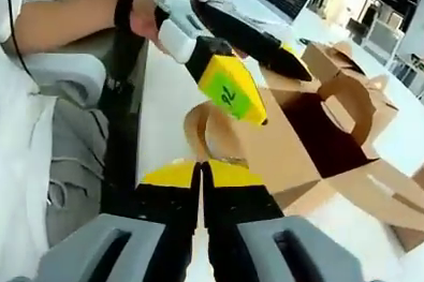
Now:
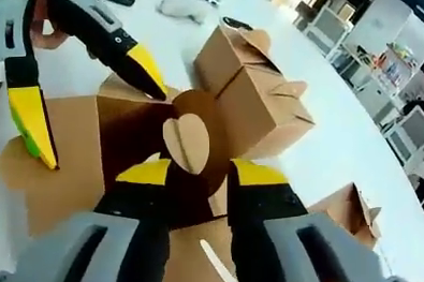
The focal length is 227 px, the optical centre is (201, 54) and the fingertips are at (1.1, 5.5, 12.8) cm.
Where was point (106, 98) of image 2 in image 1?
[271, 89]
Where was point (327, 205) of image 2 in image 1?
[423, 166]
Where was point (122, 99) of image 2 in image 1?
[281, 89]
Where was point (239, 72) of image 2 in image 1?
[338, 75]
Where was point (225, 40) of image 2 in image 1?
[320, 51]
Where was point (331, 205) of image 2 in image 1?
out of view
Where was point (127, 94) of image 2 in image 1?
[282, 85]
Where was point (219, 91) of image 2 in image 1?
[322, 94]
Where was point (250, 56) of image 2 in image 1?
[342, 62]
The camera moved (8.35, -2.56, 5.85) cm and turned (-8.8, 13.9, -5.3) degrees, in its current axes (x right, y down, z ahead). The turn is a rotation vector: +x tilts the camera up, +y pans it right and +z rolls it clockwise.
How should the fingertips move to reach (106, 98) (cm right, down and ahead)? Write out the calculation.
Same point in image 1: (271, 89)
Lens distortion: too large to triangulate
Depth: about 14.7 cm
Right of the camera: about -6.6 cm
Down from the camera: about 3.0 cm
From the fingertips = (right, down, depth) - fingertips = (-6.6, 3.0, 14.7) - (1.1, 5.5, 12.8) = (-7.7, -2.5, 1.9) cm
Would closing now pinch that exact spot? no
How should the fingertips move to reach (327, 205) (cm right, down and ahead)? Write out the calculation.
Same point in image 1: (423, 166)
Lens distortion: too large to triangulate
Depth: about 17.2 cm
Right of the camera: about 13.4 cm
Down from the camera: about 15.9 cm
From the fingertips = (right, down, depth) - fingertips = (13.4, 15.9, 17.2) - (1.1, 5.5, 12.8) = (12.3, 10.4, 4.4) cm
Would closing now pinch that exact spot? no
